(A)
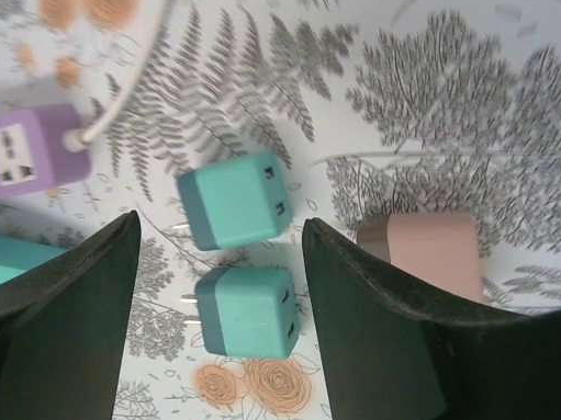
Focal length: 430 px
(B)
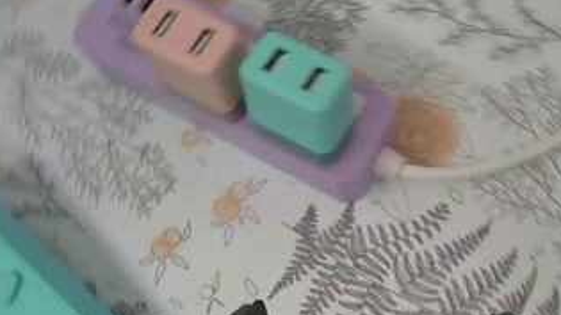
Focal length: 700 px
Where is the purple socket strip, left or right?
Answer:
left
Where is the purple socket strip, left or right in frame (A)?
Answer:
left
